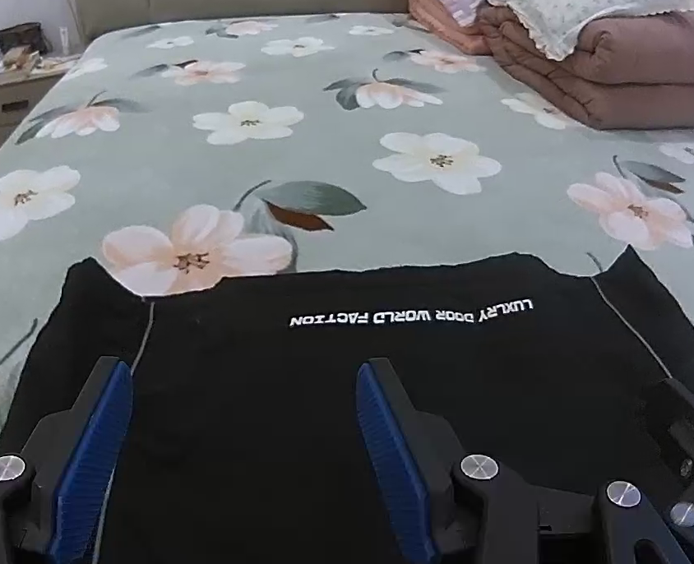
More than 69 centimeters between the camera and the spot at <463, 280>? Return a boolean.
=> false
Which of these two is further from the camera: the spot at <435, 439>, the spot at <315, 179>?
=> spot at <315, 179>
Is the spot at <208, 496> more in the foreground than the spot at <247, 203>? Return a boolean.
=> true
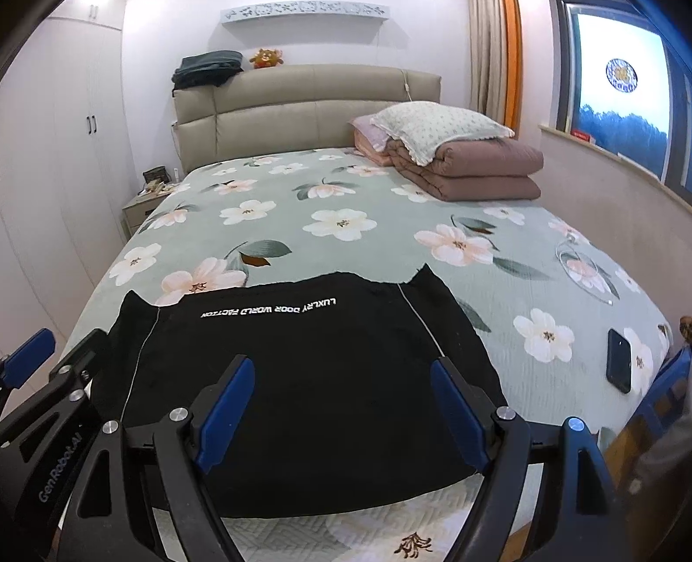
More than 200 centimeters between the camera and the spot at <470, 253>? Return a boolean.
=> false
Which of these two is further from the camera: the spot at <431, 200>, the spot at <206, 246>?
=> spot at <431, 200>
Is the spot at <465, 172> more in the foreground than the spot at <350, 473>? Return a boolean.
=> false
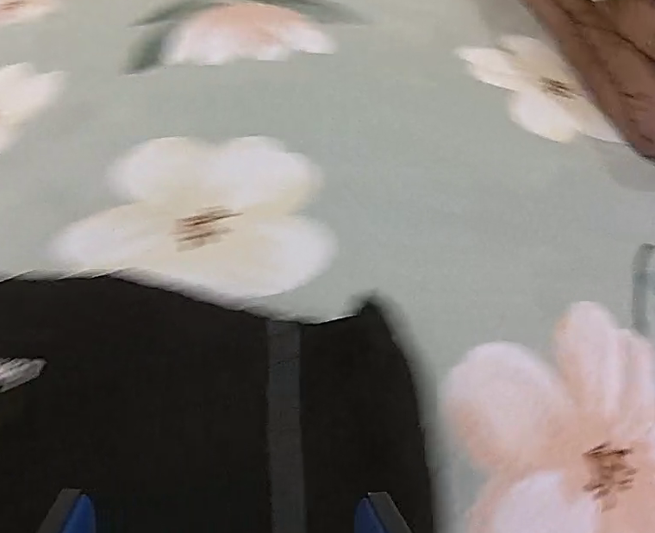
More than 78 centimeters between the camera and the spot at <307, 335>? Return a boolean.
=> false
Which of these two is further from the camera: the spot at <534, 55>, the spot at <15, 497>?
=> spot at <534, 55>
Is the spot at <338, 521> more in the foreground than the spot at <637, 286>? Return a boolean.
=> true
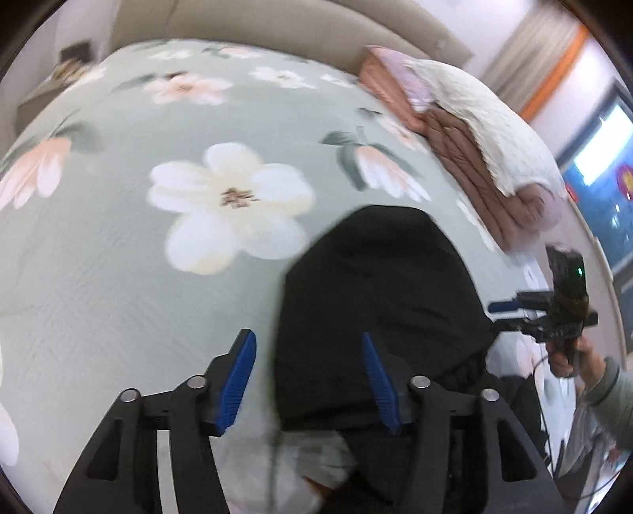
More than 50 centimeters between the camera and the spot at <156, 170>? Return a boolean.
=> false
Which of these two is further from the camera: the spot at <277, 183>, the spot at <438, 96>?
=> spot at <438, 96>
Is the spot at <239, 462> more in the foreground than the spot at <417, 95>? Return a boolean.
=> true
